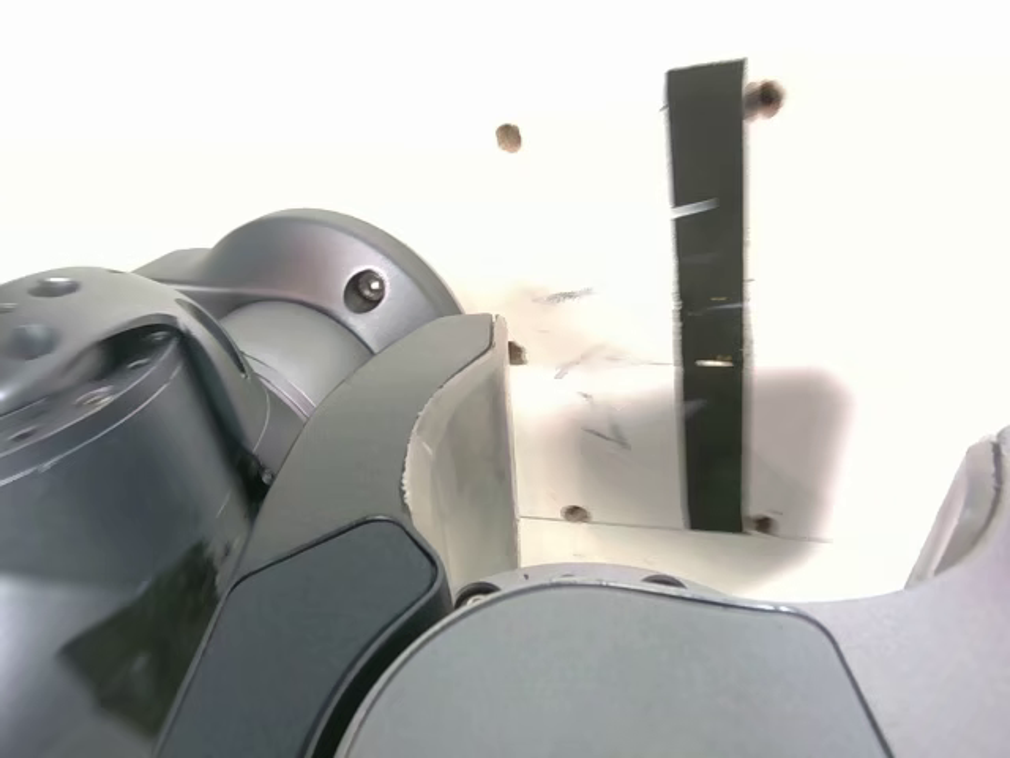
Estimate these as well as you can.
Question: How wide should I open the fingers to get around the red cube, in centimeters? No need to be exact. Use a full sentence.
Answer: I'd need a view that shows the red cube, and this one doesn't.

